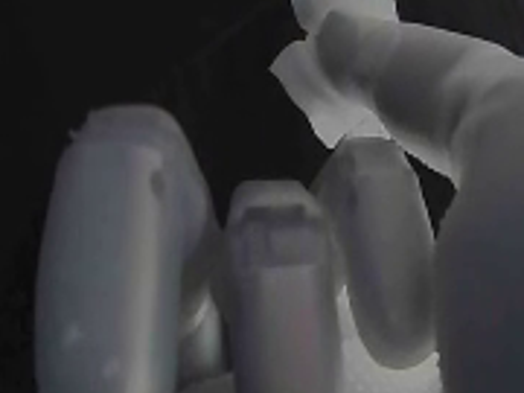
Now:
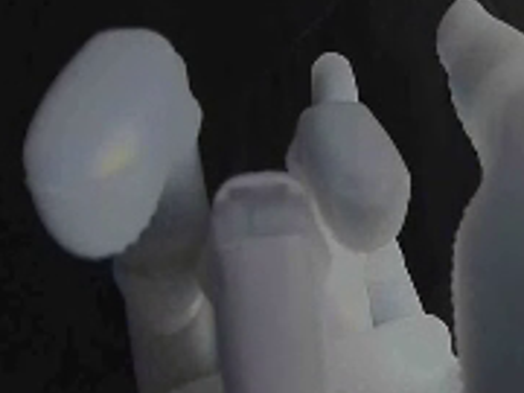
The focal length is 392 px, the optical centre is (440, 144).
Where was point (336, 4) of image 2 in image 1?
[245, 22]
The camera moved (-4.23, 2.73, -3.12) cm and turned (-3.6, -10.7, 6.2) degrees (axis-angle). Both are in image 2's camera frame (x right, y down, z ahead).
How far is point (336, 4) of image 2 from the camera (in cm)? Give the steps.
Match in image 1: (245, 22)
Lens distortion: too large to triangulate
Depth by eye ≈ 66.0 cm
